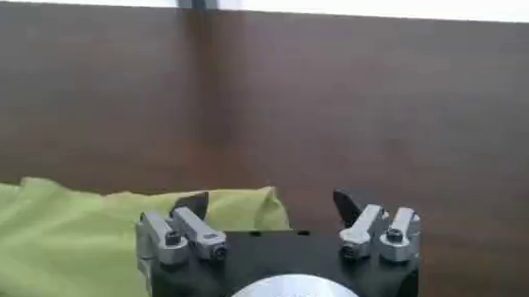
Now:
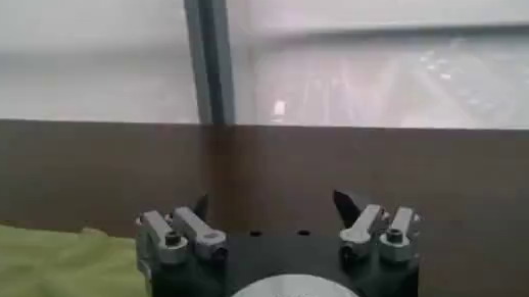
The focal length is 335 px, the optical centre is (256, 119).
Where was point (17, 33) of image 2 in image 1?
out of view
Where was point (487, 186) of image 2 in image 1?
[482, 83]
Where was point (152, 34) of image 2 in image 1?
out of view
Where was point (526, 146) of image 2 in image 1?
[526, 38]
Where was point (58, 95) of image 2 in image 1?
out of view
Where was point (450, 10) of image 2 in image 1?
out of view
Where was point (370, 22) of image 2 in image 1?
out of view
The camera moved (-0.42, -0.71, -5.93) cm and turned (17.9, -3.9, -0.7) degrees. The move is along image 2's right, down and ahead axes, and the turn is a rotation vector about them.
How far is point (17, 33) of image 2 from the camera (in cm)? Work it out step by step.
Same point in image 1: out of view, so can't triangulate
Depth by eye ≈ 85.3 cm
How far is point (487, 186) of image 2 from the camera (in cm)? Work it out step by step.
Same point in image 1: (482, 83)
Lens distortion: small
Corrected for the turn = (482, 83) rotated by (-17.9, 3.9, 0.7) degrees = (521, 193)
Parallax in x = 521 − 487 = 34 px
Pixels from centre = 521 − 256 = 265 px
Depth = (focal length × move right − pixels from centre × move ahead) ÷ parallax = (335 × (-0.42) − 265 × (-5.93)) ÷ 34 = (-140.7 − (-1571.45)) ÷ 34 = 1430.75 ÷ 34 = 42.1 cm
